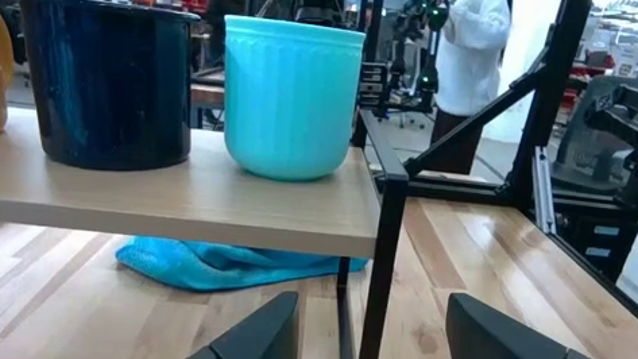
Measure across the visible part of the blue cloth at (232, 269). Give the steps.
Physical size ≈ 19.2 cm
Edge pixels: (116, 256), (302, 277)
Size in pixels = √((302 - 116)² + (277 - 256)²) = 187 px
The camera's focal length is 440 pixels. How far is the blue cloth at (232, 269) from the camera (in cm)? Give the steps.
Distance from the camera = focal length × physical size / size in pixels = 440 × 19.2 / 187 = 45.2 cm
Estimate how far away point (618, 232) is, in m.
0.805
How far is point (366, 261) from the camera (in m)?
0.503
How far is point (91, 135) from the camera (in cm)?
25.1
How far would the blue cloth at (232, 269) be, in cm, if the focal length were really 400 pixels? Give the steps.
Distance from the camera = focal length × physical size / size in pixels = 400 × 19.2 / 187 = 41.1 cm
